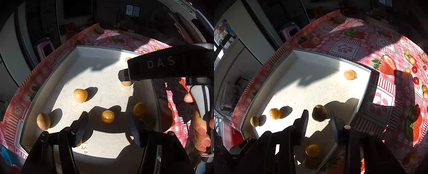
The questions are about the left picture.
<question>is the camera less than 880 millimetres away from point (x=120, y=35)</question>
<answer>yes</answer>
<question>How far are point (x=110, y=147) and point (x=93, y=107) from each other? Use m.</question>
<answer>It's about 0.073 metres.</answer>
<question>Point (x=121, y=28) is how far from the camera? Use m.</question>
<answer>About 1.424 metres.</answer>
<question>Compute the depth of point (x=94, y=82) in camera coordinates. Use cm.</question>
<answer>About 17.6 centimetres.</answer>
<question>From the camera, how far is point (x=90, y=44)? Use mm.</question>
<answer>I'd say 315 millimetres.</answer>
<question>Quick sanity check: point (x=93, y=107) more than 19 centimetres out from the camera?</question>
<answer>no</answer>
